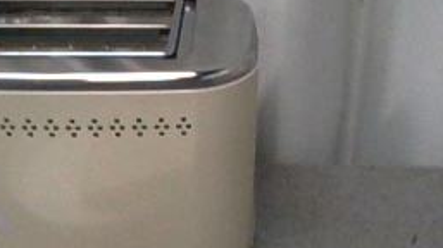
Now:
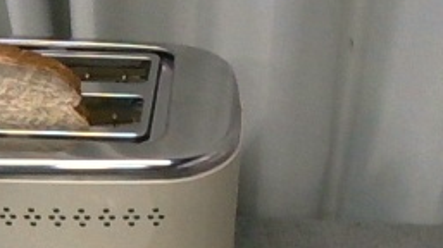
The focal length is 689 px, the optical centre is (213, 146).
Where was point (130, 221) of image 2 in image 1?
[160, 130]
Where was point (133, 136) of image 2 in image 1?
[162, 55]
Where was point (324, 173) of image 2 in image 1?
[339, 123]
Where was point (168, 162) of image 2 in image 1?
[193, 74]
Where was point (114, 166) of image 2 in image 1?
[146, 78]
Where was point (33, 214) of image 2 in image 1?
[74, 125]
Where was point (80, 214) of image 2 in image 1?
[115, 124]
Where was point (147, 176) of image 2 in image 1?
[175, 87]
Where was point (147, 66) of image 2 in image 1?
[172, 6]
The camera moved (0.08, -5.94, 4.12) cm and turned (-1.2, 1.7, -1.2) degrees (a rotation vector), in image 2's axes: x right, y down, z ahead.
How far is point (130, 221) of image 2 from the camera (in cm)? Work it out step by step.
Match in image 1: (160, 130)
Lens distortion: small
With the camera's turn undone = (160, 130) rotated by (1.2, -1.7, 1.2) degrees = (140, 114)
Disparity in y = 114 - 221 = -107 px
Pixels from centre = 114 - 146 = -32 px
Depth = (focal length × move down - pixels from centre × move ahead) / disparity = (689 × (-5.94) - (-32) × 4.12) / (-107) = (-4092.66 - (-131.84)) / (-107) = -3960.82 / (-107) = 37.0 cm
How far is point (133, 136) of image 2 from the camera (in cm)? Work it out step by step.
Match in image 1: (162, 55)
Lens distortion: small
With the camera's turn undone = (162, 55) rotated by (1.2, -1.7, 1.2) degrees = (143, 39)
Disparity in y = 39 - 136 = -97 px
Pixels from centre = 39 - 146 = -107 px
Depth = (focal length × move down - pixels from centre × move ahead) / disparity = (689 × (-5.94) - (-107) × 4.12) / (-97) = (-4092.66 - (-440.84)) / (-97) = -3651.82 / (-97) = 37.6 cm
